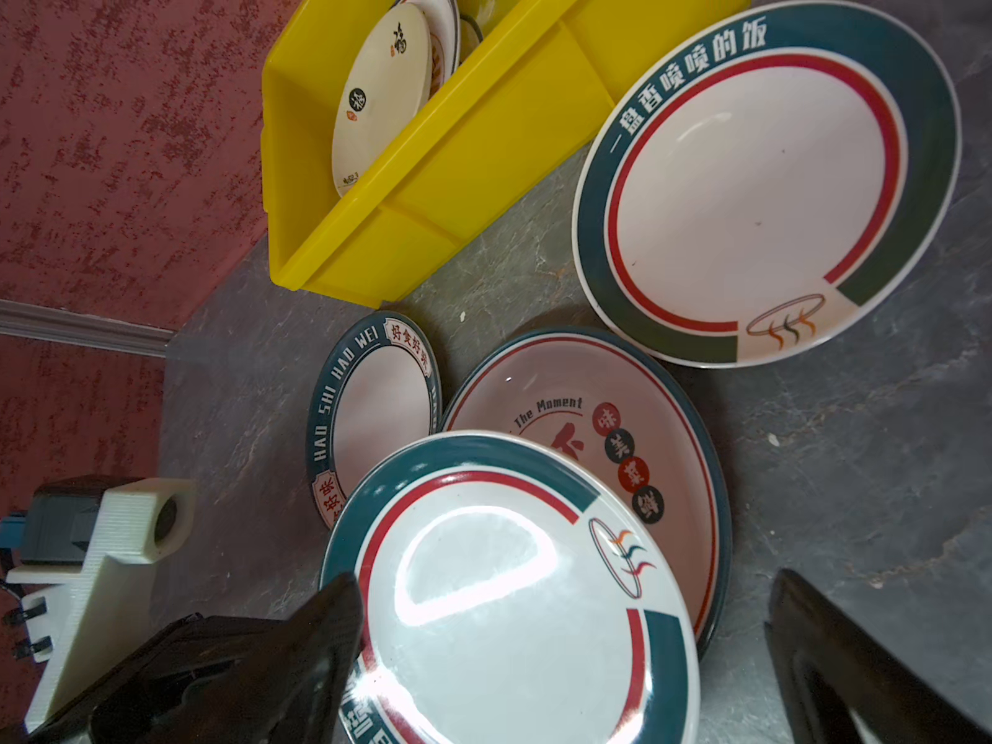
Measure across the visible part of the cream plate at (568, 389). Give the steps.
Physical span: about 16.7 cm
Edge pixels: (497, 349), (730, 553)
Span in pixels = sqrt((730 - 497)^2 + (553 - 349)^2) = 310 px
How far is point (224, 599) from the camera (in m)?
0.465
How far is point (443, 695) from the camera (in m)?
0.190
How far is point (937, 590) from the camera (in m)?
0.162
